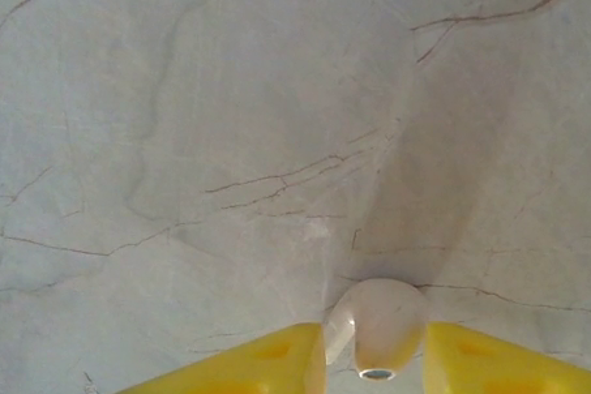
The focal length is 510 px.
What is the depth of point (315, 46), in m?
0.085
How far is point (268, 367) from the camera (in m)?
0.073
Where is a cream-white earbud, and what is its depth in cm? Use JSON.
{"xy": [377, 313], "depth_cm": 9.9}
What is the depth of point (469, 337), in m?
0.082
